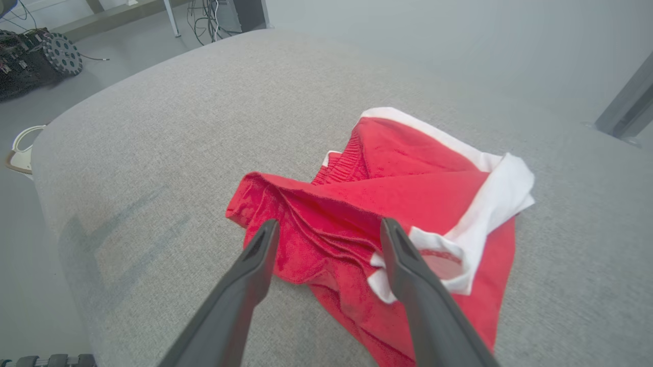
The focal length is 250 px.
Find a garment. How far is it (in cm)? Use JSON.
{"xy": [406, 175], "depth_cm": 17.3}
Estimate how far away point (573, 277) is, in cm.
15.5
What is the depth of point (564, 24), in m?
0.413
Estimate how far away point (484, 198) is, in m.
0.139
